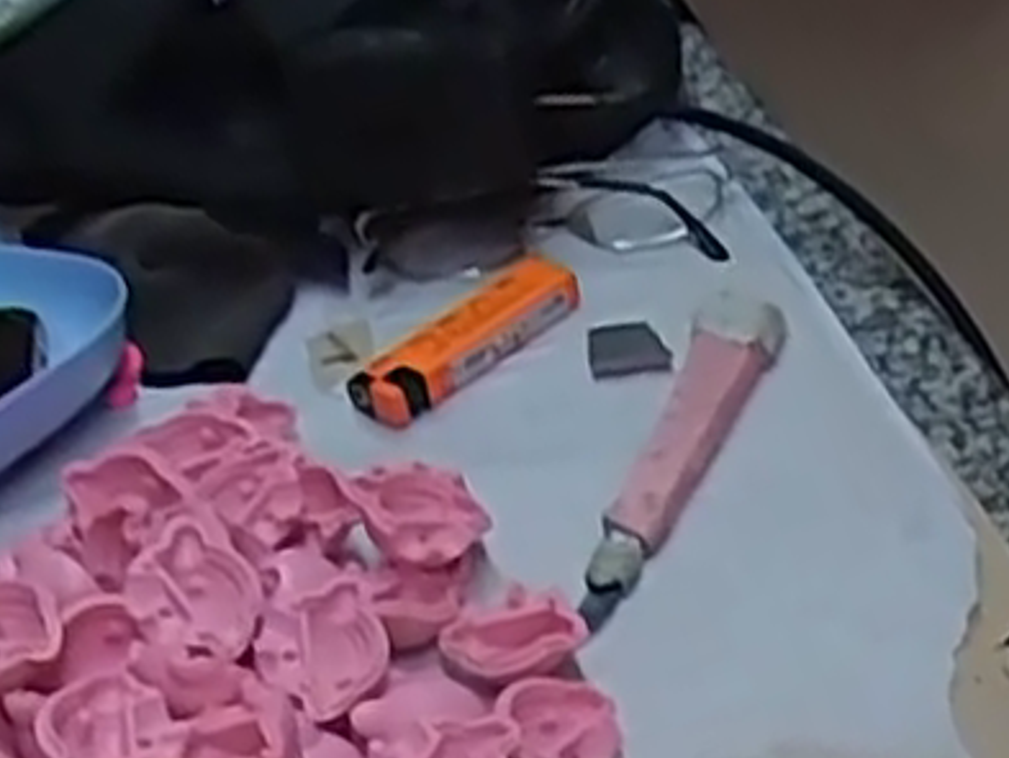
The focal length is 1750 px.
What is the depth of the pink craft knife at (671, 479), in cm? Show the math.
Edge pixels: (757, 297), (590, 631)
Actual size parallel to the image plane: about 10.5 cm
Apparent size = sqrt((757 - 590)^2 + (631 - 297)^2) = 373 px
Depth = focal length * actual size / apparent size = 1750 * 10.5 / 373 = 49.3 cm
